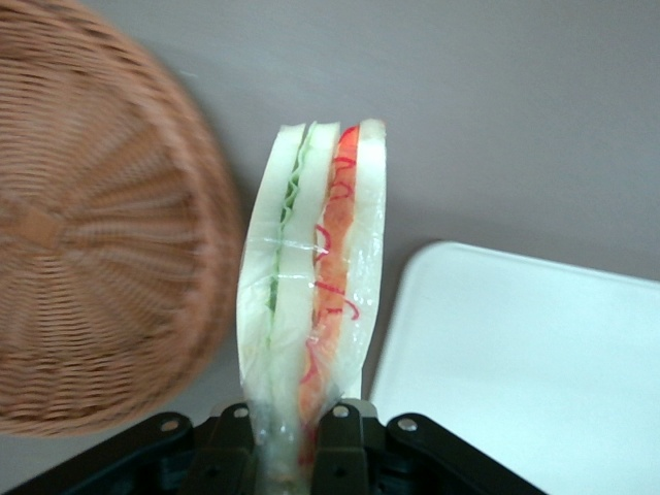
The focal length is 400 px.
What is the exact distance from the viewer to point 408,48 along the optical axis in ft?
0.901

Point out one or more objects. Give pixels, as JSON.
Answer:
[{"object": "film-wrapped sandwich", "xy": [315, 279]}]

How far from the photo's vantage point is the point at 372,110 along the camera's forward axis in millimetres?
285

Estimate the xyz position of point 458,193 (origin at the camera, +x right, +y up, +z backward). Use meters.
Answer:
(0.095, 0.045, -0.304)

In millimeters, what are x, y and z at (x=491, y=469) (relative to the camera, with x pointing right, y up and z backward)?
(37, -50, -92)

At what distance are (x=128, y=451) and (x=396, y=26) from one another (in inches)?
11.11

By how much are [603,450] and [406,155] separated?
33.7 centimetres

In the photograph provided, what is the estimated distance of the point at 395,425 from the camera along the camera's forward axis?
0.357 ft

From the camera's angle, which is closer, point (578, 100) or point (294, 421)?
point (294, 421)

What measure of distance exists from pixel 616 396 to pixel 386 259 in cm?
25.1

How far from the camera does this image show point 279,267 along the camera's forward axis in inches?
5.10

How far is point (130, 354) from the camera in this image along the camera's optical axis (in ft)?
1.024

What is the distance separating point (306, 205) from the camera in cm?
14.2

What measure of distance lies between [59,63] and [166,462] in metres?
0.265

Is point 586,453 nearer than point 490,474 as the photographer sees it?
No

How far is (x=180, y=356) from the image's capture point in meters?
0.277

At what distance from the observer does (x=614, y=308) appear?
0.334 meters

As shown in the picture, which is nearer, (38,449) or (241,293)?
(241,293)
